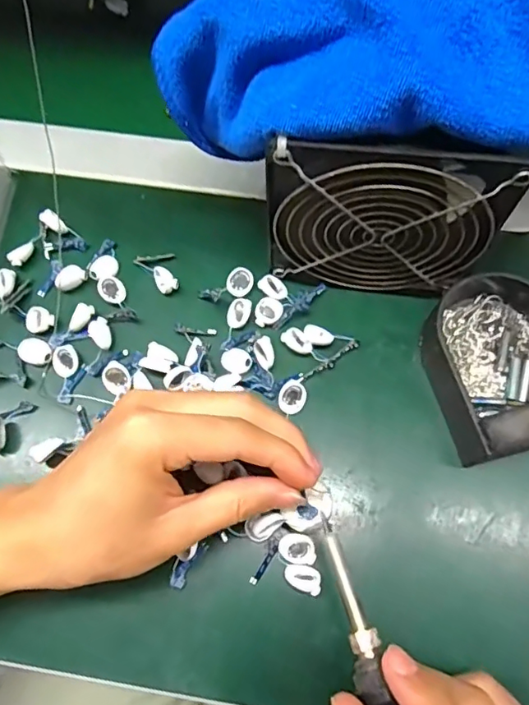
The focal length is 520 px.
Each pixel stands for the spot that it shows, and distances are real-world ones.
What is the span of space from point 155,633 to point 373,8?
299 millimetres

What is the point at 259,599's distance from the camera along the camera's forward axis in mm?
272

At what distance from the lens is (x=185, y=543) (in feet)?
0.770

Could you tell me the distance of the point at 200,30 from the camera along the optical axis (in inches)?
9.22

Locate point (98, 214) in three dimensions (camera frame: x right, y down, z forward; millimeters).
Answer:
(-113, -94, 355)

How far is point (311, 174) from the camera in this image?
0.786 ft

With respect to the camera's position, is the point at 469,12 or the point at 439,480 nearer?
the point at 469,12

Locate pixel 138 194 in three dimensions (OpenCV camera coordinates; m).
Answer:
(-0.088, -0.110, 0.362)

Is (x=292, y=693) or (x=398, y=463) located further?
(x=398, y=463)

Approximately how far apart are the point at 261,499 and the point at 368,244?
5.76 inches

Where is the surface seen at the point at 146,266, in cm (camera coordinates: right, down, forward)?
(-7.6, -5.6, 33.8)

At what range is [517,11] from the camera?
192 mm

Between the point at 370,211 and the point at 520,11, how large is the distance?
0.098 meters

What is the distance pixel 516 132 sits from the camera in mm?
213

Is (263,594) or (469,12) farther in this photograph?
(263,594)

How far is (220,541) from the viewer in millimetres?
280

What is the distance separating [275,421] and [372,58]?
0.514 ft

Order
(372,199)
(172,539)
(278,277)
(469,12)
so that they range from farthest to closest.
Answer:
(278,277), (372,199), (172,539), (469,12)

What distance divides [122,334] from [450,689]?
246 mm

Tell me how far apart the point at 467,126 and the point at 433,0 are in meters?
0.047

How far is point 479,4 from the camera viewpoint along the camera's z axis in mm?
191

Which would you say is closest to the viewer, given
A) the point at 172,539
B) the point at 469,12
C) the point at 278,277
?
the point at 469,12

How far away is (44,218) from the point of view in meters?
0.346
